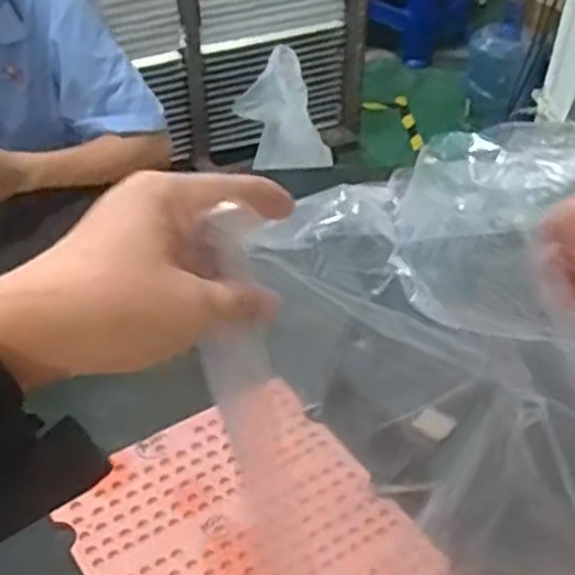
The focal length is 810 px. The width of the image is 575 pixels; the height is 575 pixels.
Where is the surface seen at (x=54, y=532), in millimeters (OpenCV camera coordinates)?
(-219, 230, 734)

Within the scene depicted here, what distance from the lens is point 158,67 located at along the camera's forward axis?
214.2 centimetres

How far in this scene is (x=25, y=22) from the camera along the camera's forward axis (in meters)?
1.129

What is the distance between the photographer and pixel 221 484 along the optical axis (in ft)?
2.558

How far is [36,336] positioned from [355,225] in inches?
7.35

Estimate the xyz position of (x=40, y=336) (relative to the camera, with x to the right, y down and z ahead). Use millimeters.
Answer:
(-88, 18, 290)

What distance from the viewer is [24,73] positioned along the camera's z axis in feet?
3.872

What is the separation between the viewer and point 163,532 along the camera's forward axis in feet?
2.442

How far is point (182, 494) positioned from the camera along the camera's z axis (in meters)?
0.772

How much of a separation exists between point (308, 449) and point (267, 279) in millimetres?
457

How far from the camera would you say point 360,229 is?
1.384 ft

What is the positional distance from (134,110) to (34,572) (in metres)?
0.714

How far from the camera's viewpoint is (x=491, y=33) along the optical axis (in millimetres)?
2470

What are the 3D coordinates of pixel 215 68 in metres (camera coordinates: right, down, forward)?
(-0.186, -0.555, 2.209)

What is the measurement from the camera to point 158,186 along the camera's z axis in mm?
329
